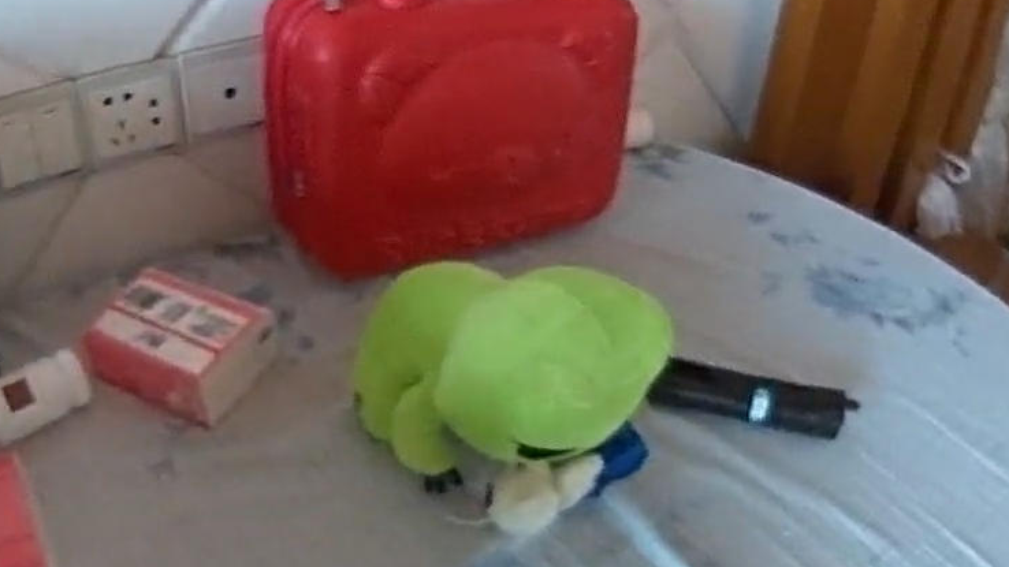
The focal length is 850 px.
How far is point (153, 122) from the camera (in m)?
0.649
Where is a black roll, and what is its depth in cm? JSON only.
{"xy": [755, 400], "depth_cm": 58.0}
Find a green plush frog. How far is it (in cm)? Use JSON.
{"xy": [510, 372], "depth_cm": 43.2}
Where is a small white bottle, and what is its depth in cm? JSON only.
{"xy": [37, 395], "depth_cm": 52.9}
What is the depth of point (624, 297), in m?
0.471
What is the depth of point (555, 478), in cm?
49.4
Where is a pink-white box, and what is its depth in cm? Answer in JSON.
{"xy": [179, 344], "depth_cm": 55.4}
